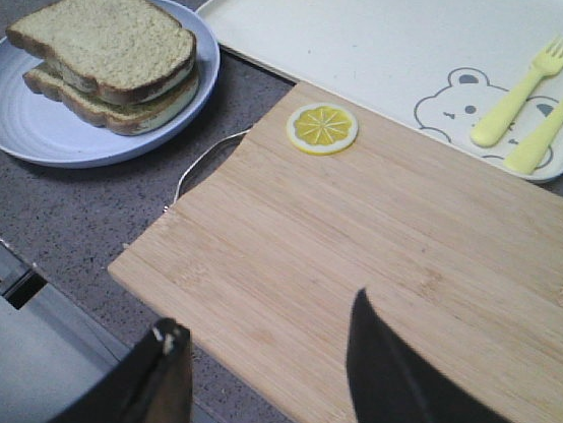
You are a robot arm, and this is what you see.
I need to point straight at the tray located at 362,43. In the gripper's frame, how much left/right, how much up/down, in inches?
right: 3.9in; up: 2.1in
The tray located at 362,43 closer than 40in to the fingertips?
yes
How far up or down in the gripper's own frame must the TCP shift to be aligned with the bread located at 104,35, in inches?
up: 2.5in
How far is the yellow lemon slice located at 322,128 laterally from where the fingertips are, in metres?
right: 0.050m
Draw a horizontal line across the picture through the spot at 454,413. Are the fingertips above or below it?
above
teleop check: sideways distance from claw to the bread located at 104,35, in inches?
left: 5.4in
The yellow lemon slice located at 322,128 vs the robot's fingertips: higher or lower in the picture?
higher
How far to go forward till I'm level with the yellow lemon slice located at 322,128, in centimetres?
31.3cm
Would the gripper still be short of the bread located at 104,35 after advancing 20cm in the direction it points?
yes
